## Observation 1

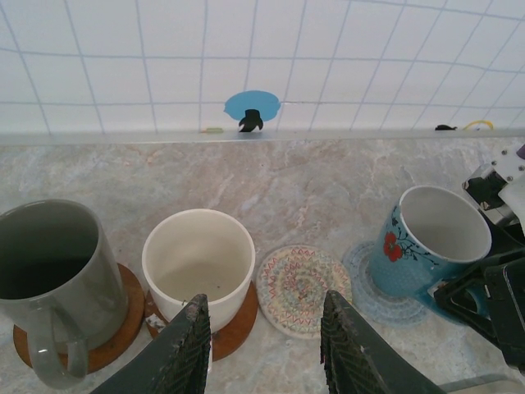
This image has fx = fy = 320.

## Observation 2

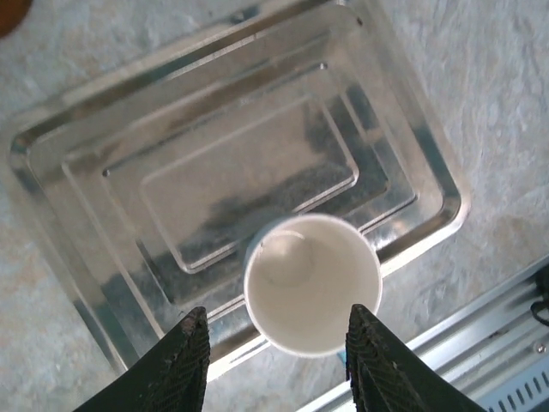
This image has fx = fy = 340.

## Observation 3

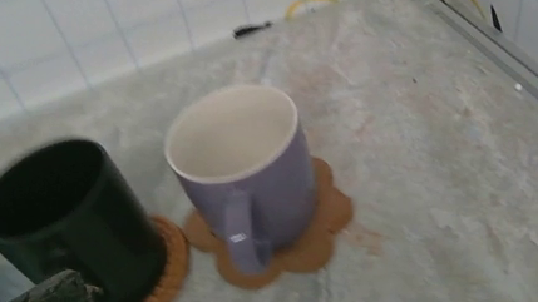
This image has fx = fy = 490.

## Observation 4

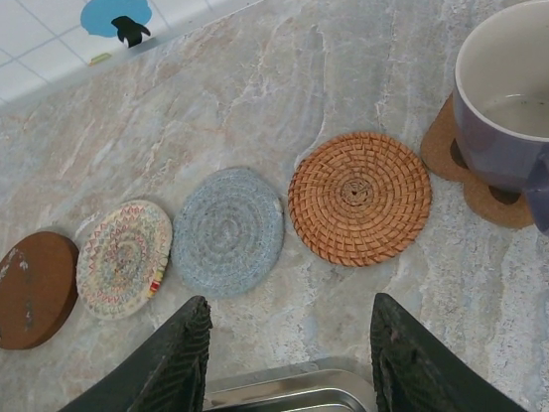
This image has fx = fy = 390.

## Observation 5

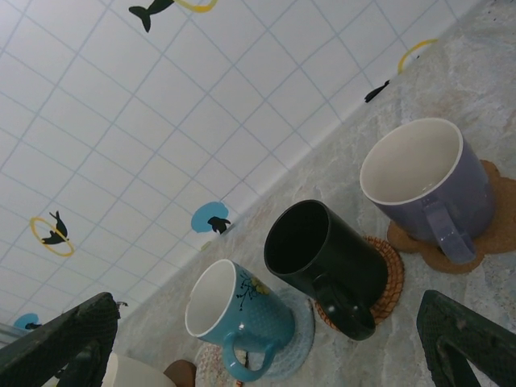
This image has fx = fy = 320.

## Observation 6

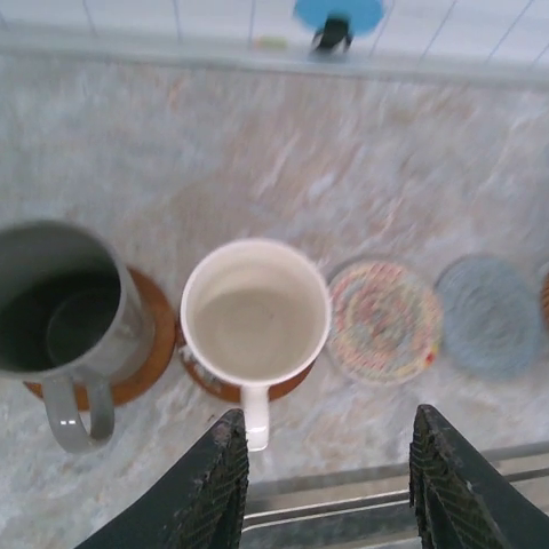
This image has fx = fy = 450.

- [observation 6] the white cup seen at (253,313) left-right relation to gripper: left
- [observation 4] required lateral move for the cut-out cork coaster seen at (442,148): right
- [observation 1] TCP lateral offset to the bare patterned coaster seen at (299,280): right: 39 millimeters
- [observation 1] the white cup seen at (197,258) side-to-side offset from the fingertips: left: 61 millimeters
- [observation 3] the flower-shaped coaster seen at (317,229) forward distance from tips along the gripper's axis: 206 millimeters
